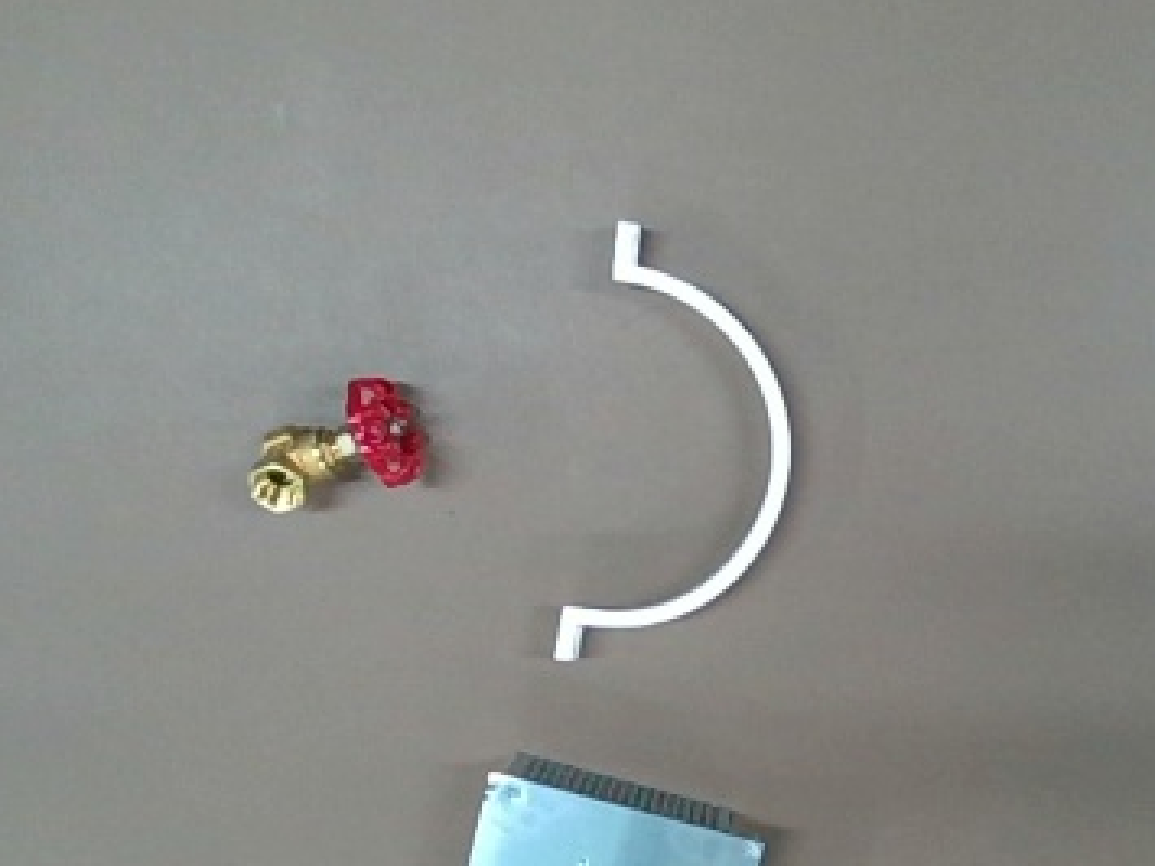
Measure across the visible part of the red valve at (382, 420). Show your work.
Real size ≈ 5.0 cm
Edges: (366, 378), (408, 484)
Apparent size = sqrt((408 - 366)^2 + (484 - 378)^2) = 114 px
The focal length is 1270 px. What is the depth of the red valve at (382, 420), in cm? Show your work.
Depth = focal length * real size / apparent size = 1270 * 5.0 / 114 = 55.7 cm
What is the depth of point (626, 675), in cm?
60.6
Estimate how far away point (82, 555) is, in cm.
61.1
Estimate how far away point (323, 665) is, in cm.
61.4
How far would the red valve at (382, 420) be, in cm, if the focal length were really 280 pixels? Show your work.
Depth = focal length * real size / apparent size = 280 * 5.0 / 114 = 12.3 cm
